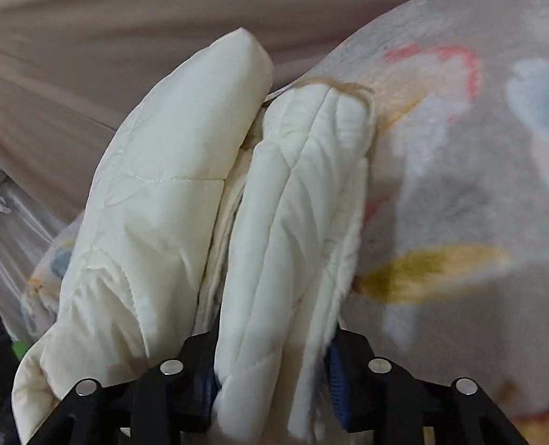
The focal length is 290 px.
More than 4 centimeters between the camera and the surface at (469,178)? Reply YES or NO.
YES

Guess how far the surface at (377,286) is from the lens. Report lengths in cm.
12.1 centimeters

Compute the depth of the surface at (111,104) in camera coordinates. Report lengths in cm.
44.7 centimeters

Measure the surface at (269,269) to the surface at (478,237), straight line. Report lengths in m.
0.082 meters

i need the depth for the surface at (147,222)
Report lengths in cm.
10.8 centimeters

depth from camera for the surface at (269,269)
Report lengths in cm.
8.6 centimeters

